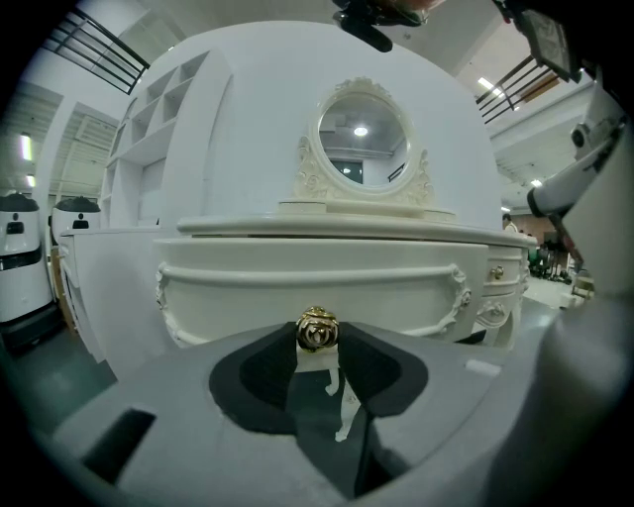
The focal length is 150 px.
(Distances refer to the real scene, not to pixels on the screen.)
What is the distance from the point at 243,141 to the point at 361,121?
0.614 m

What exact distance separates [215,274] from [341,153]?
72.6cm

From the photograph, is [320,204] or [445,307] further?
[320,204]

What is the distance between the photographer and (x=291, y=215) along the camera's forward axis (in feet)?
0.717

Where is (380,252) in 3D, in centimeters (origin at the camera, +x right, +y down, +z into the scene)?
(5.6, 0.1, 12.7)

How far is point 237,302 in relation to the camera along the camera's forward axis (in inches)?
4.81

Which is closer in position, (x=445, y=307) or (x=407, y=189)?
(x=445, y=307)

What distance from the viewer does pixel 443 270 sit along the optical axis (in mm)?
130

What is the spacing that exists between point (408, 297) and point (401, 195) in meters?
0.627

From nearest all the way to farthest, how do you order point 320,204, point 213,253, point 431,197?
point 213,253, point 320,204, point 431,197

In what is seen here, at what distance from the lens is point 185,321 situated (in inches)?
4.70

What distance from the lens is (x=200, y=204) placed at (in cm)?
65.3

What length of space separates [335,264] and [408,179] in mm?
710

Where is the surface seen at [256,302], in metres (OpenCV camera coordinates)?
(-0.055, 0.046, 0.123)

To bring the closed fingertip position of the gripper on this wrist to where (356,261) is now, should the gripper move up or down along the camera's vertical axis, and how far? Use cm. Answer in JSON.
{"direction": "up", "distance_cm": 4.4}

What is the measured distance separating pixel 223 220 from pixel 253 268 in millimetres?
159

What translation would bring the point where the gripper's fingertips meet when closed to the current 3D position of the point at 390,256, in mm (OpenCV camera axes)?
(58, -48, 18)

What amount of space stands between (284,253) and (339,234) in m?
0.126

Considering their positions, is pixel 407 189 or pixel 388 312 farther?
pixel 407 189

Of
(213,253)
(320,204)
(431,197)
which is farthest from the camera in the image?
(431,197)

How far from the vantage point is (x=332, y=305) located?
0.417 ft

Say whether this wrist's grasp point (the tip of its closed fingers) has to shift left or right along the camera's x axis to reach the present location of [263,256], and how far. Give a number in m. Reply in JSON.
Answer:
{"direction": "left", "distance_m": 0.055}

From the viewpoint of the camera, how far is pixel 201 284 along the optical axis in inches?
4.68

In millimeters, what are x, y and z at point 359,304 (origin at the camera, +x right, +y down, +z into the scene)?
(37, 48, 129)

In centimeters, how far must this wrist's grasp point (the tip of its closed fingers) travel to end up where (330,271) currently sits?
3.9

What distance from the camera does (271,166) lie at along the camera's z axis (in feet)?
2.071

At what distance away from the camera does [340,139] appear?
62.0cm
